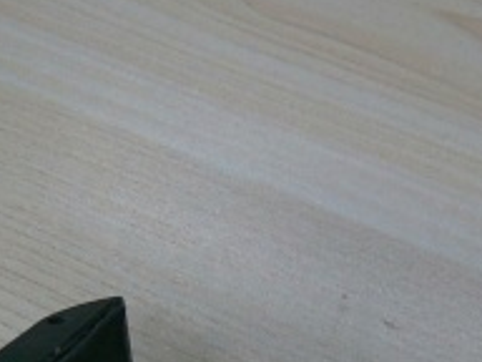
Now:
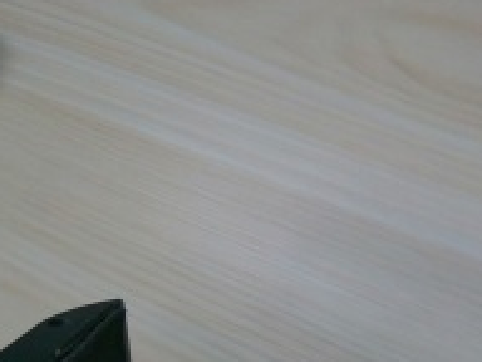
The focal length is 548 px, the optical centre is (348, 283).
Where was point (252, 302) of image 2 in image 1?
[35, 245]
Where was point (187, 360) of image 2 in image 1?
out of view
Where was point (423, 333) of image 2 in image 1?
[227, 277]
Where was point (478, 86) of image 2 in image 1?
[319, 18]
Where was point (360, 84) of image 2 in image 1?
[191, 10]
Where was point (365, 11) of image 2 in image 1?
out of view
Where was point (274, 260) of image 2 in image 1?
[68, 198]
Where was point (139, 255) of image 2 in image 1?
out of view
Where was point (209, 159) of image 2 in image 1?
[6, 86]
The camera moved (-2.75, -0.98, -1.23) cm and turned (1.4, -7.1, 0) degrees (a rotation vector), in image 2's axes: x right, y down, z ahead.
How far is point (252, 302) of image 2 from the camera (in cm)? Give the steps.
Match in image 1: (35, 245)
Lens distortion: small
With the camera's turn undone = (35, 245) rotated by (-1.4, 7.1, 0) degrees = (120, 260)
Parallax in x = 120 - 252 = -132 px
Pixels from centre = 120 - 348 = -228 px
Depth = (focal length * move right - pixels from centre * move ahead) / parallax = (548 * (-2.75) - (-228) * (-1.23)) / (-132) = (-1507 - 280.44) / (-132) = -1787.44 / (-132) = 13.5 cm
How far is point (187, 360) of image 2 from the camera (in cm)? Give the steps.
Match in image 1: out of view, so can't triangulate
Depth by eye ~ 12.8 cm
